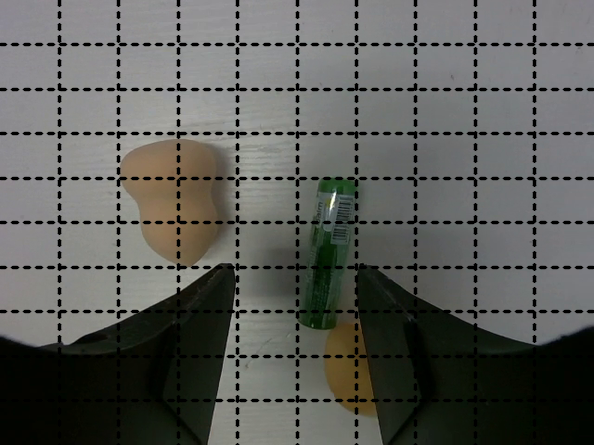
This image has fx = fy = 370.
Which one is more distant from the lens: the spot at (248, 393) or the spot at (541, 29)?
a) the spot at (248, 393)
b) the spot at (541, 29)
a
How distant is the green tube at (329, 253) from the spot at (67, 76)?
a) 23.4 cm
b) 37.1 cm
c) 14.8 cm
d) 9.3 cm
c
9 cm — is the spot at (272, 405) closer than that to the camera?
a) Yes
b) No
b
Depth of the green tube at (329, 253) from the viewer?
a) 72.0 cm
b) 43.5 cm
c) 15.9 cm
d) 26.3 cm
c
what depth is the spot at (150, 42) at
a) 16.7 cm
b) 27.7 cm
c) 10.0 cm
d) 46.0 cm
a
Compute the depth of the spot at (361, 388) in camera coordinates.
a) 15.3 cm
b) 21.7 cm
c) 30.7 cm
a
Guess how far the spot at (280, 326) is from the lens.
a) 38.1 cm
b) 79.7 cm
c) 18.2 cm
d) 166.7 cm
c
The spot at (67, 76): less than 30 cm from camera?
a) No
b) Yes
b
